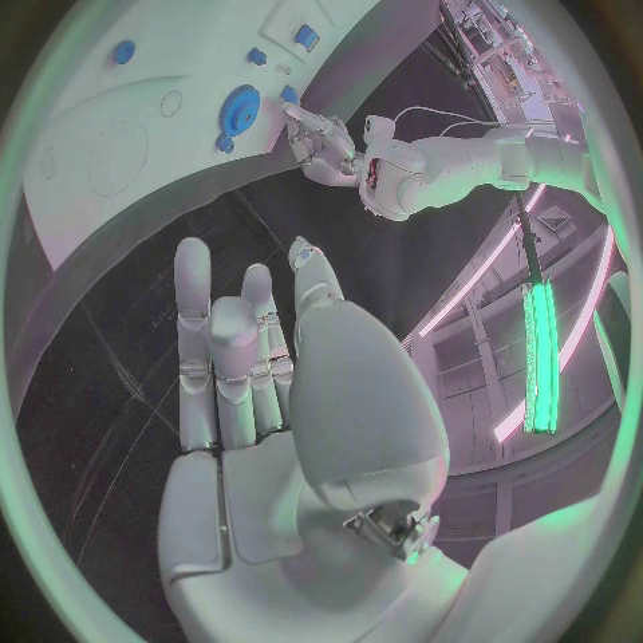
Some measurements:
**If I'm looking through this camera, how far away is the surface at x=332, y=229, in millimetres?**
~945 millimetres.

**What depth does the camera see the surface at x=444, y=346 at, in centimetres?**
~247.1 centimetres.

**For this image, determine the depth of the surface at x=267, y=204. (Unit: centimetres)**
~83.7 centimetres.

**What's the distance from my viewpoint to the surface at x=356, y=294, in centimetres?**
~112.1 centimetres.

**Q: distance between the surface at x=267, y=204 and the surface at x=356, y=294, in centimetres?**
~67.9 centimetres.

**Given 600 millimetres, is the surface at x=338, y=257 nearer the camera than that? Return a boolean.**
False

